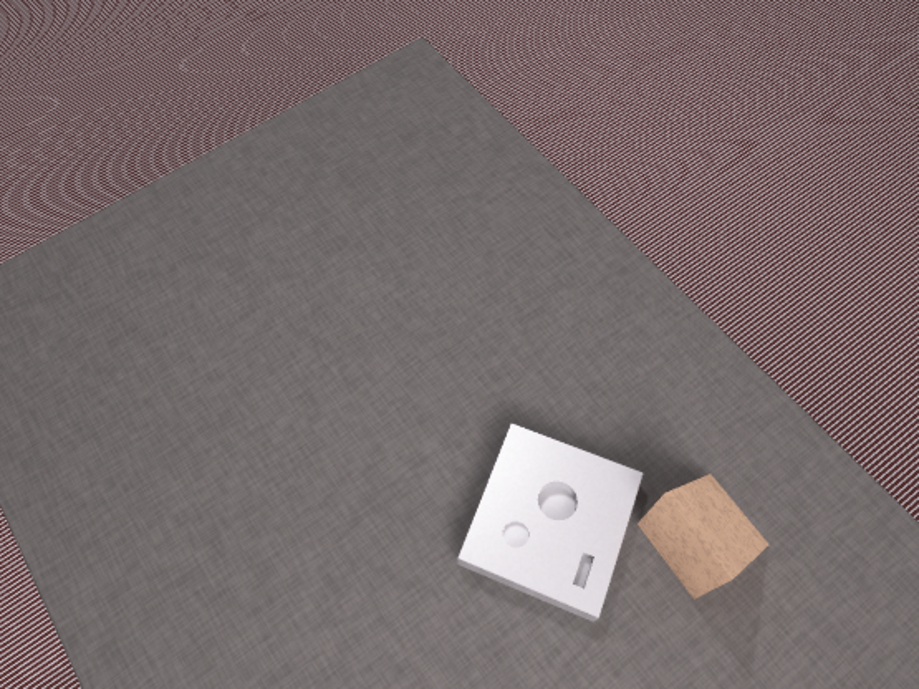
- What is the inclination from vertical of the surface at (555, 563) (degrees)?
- About 90 degrees
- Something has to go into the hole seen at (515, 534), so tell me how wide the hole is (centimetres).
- About 1.8cm
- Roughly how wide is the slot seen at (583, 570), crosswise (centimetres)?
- About 0.8cm
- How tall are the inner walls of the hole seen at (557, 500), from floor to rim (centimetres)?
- About 1.3cm
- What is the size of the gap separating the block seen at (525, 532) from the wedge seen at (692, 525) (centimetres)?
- About 0.8cm
